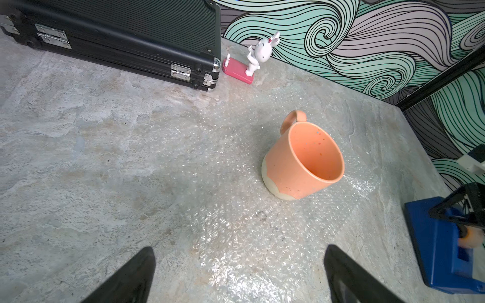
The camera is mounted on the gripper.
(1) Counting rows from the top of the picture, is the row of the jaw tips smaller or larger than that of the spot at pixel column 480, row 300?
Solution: smaller
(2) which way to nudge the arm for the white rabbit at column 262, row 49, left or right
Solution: right
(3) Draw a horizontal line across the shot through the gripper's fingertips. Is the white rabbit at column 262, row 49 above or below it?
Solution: above
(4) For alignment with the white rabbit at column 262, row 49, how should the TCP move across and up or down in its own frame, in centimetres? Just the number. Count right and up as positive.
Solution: (4, 11)
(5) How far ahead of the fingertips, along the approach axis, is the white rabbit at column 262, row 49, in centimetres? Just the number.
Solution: 32
